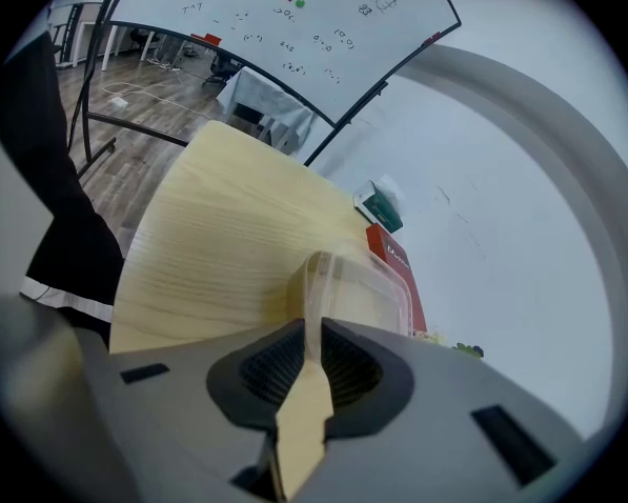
[INFO] camera range to the spot at pixel (396, 185) (centimeters): 41
[INFO] range to the spot at pixel (269, 371) (centimeters): 7
[INFO] pale wooden counter position in the image: (213, 239)
